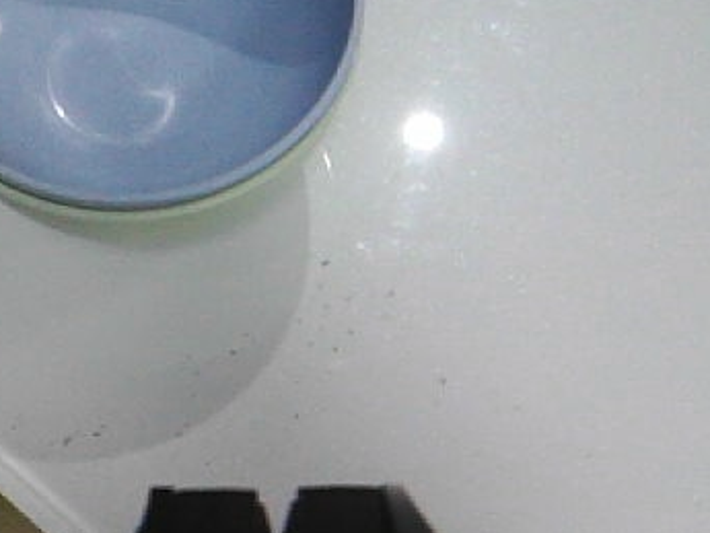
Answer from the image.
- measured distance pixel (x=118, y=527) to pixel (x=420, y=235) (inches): 5.3
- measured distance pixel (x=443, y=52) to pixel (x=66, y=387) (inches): 7.1
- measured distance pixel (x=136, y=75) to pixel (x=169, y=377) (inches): 4.0
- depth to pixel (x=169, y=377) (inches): 12.2
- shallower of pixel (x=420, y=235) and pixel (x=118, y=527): pixel (x=118, y=527)
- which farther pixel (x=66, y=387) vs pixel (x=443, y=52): pixel (x=443, y=52)
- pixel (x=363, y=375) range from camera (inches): 12.5
